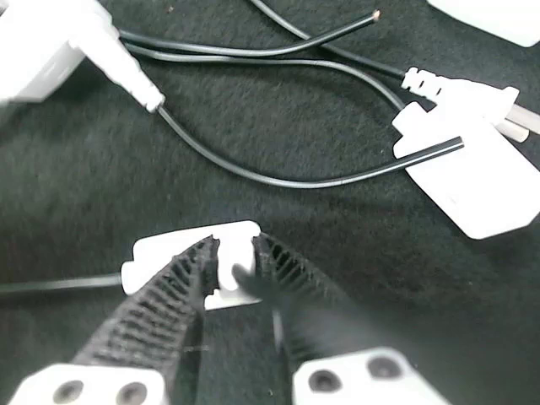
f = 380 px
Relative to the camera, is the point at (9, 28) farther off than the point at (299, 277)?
Yes.

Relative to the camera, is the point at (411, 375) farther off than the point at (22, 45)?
No.

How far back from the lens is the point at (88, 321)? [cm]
The point at (88, 321) lies at roughly 15.8 cm from the camera.

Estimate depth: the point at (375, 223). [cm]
In camera coordinates, the point at (375, 223) has a depth of 15.5 cm.

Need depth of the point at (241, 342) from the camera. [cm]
Along the camera's viewing axis, the point at (241, 342) is 15.4 cm out.

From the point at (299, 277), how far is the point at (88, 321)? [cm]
In the real scene, the point at (299, 277) and the point at (88, 321) are separated by 10.1 cm, point to point.

